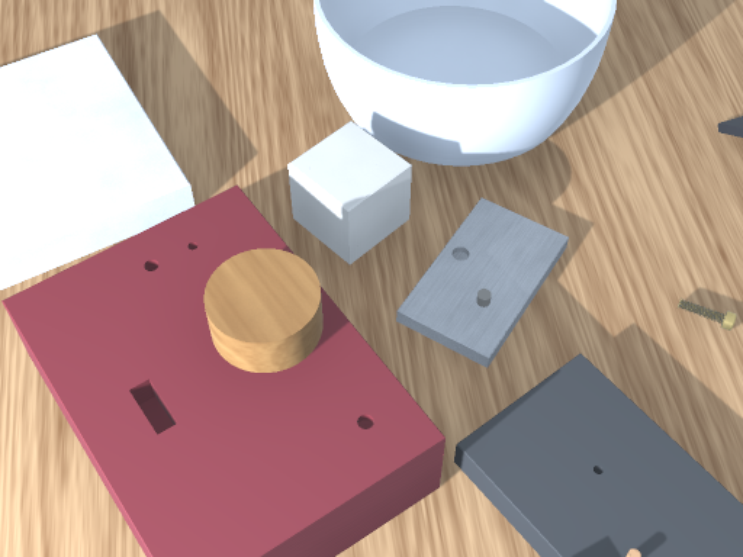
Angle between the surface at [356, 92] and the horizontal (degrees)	83 deg
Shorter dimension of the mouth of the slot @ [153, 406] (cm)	1.0 centimetres
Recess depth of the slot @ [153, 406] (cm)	1.5 centimetres
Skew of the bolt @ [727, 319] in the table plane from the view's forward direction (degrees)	64 deg
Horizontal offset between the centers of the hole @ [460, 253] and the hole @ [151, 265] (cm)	15.7 centimetres
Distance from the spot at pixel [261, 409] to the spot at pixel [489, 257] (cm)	16.3 centimetres
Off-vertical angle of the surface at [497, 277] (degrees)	90 deg
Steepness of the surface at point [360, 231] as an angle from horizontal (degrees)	90 deg
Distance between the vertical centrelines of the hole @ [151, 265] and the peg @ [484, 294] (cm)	16.2 centimetres
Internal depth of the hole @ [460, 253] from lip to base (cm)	0.4 centimetres
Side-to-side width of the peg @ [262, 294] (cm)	5.1 centimetres
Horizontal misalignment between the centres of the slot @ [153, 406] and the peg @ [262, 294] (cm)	6.3 centimetres
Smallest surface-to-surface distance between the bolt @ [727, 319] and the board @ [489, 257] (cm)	6.6 centimetres
